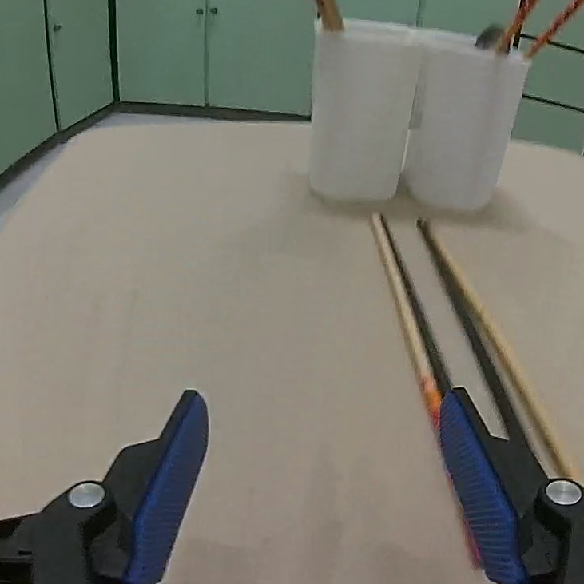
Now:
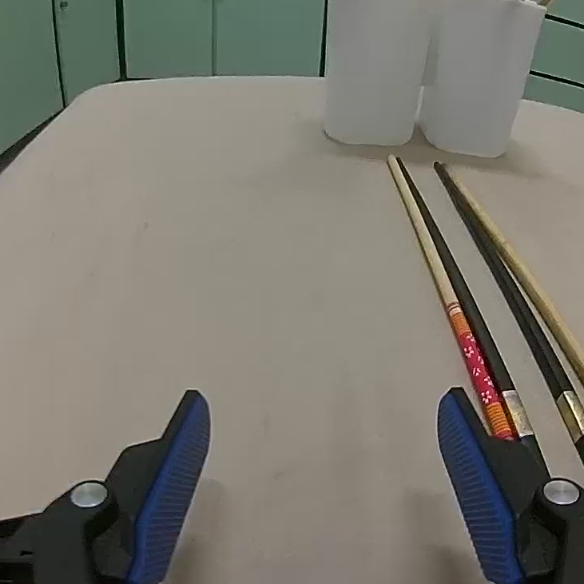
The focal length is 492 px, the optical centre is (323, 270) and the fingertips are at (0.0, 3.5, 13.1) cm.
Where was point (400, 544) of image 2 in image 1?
out of view
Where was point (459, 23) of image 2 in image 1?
[444, 81]
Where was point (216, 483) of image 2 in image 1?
[203, 536]
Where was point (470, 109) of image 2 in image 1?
[454, 164]
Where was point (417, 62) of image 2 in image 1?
[402, 118]
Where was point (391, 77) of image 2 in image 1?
[375, 135]
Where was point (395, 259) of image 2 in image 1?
[373, 327]
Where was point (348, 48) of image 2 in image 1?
[332, 106]
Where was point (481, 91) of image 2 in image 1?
[465, 147]
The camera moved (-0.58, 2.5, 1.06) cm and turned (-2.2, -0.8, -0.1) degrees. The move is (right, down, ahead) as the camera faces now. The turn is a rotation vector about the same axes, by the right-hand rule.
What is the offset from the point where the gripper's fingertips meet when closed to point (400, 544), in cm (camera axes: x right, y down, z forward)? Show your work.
In image 1: out of view, so can't triangulate
Depth ≈ 12.3 cm
Right of the camera ≈ 2.2 cm
Down from the camera ≈ 7.8 cm
Offset = (right, down, depth) - fingertips = (2.2, 7.8, 12.3) - (0.0, 3.5, 13.1) = (2.2, 4.3, -0.8) cm
Between the fingers? no
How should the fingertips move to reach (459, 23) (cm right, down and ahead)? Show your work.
In image 1: (444, 81)
Lens distortion: too large to triangulate
Depth ≈ 27.8 cm
Right of the camera ≈ 8.7 cm
Down from the camera ≈ -15.9 cm
Offset = (right, down, depth) - fingertips = (8.7, -15.9, 27.8) - (0.0, 3.5, 13.1) = (8.7, -19.4, 14.7) cm
Between the fingers? no
